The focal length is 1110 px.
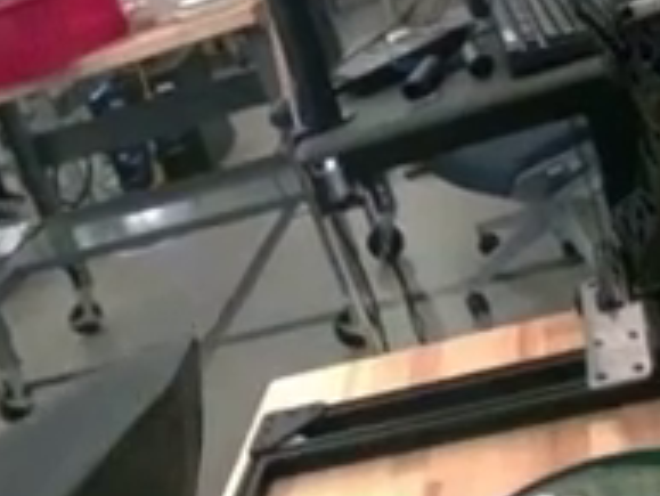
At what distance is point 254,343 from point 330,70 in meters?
1.924

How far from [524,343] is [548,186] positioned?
6.732 feet

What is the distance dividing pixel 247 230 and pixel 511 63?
9.795ft

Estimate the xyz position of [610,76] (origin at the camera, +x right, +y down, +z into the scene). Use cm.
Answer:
(32.2, -19.7, 125.5)

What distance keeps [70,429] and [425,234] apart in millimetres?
3603

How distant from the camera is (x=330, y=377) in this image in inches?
42.46

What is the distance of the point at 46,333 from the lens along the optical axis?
3.929m

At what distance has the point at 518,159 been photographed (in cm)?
284.8

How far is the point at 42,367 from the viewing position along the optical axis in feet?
12.131

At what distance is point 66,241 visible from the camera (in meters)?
3.923

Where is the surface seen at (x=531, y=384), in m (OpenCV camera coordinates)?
(0.168, 0.113, 0.924)

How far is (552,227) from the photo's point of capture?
10.781 feet

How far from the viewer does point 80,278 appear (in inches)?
159.20

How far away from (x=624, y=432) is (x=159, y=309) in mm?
3066

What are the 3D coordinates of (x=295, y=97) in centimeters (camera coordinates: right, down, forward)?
(-4.2, -19.0, 139.0)

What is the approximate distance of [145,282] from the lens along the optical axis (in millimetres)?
4088

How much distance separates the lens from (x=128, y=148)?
3.686 m
